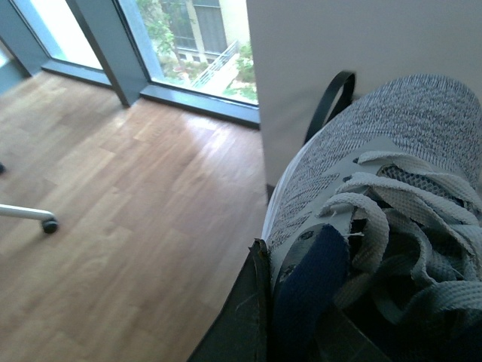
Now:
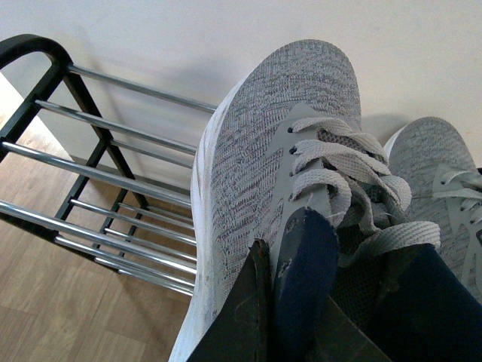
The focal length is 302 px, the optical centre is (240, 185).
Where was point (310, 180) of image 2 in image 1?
moved
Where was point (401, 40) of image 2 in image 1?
out of view
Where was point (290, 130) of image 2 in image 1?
moved
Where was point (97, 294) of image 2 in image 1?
hidden
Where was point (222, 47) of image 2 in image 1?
out of view
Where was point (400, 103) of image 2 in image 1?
out of view
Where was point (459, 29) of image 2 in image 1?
out of view
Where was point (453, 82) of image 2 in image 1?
out of view
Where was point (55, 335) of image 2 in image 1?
hidden
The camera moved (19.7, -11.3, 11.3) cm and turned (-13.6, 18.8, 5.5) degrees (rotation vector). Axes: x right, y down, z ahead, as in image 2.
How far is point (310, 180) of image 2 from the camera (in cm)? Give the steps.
Match in image 1: it moved, so can't triangulate
Estimated depth ≈ 8.3 cm
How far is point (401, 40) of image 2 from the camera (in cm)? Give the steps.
Match in image 1: out of view, so can't triangulate
Estimated depth ≈ 25.0 cm
